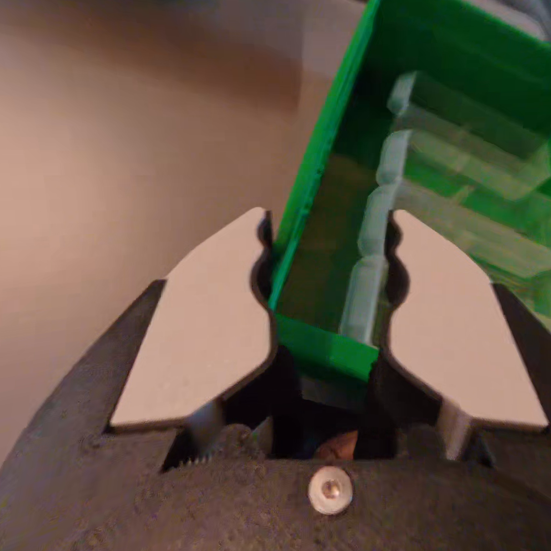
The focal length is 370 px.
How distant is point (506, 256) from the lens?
0.24m

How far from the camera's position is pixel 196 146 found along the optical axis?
26.2 centimetres

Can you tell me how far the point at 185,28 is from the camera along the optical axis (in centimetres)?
31.6

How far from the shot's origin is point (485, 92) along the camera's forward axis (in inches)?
11.60

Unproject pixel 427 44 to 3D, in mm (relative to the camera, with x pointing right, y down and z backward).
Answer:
(131, -200, -280)

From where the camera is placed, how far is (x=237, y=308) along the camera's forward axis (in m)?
0.09

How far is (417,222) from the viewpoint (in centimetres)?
11.1

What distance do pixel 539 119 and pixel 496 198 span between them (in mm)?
100

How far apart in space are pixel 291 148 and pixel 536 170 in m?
0.22

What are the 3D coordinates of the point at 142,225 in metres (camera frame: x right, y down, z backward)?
(-0.076, -0.032, -0.229)

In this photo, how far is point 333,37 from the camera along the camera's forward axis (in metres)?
0.36

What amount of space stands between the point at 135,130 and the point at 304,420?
21.4 cm

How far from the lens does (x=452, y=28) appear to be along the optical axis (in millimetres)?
265

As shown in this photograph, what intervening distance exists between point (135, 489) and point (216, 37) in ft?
1.18

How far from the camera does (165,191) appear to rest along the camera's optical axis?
0.24 metres

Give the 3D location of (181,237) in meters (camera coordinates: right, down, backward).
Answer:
(-0.054, -0.025, -0.230)
